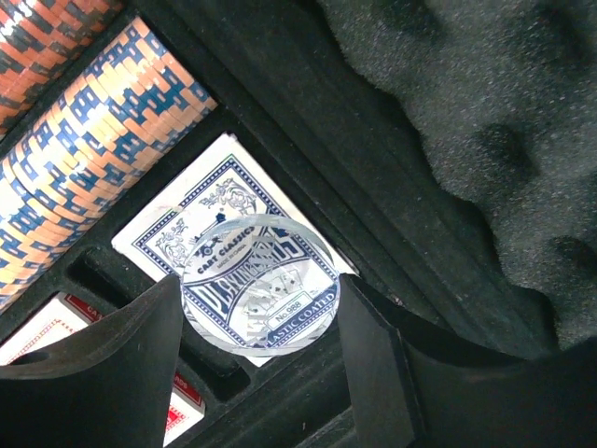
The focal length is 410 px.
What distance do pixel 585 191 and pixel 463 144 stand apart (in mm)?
37

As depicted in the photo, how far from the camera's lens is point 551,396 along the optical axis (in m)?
0.043

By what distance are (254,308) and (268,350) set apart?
2.4 cm

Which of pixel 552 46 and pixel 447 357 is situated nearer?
pixel 447 357

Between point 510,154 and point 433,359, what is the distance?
0.292 feet

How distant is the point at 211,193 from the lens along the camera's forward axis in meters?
0.156

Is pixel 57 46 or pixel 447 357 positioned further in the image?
pixel 57 46

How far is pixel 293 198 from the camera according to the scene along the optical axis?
161 mm

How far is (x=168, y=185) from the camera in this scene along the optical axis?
15.3cm

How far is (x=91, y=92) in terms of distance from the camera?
5.00 inches

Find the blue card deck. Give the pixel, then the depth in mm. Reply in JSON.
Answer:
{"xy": [160, 245], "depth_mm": 160}

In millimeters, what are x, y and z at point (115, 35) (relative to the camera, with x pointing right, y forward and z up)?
(-64, 136, 66)

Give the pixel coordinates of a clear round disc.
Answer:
(258, 271)

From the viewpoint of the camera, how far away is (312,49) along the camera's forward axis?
0.121 m

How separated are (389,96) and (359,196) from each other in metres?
0.034

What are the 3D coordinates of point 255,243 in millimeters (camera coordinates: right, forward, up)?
(-18, 161, -8)

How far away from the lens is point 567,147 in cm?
10.8

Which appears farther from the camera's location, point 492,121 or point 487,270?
point 487,270

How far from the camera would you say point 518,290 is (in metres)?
0.165
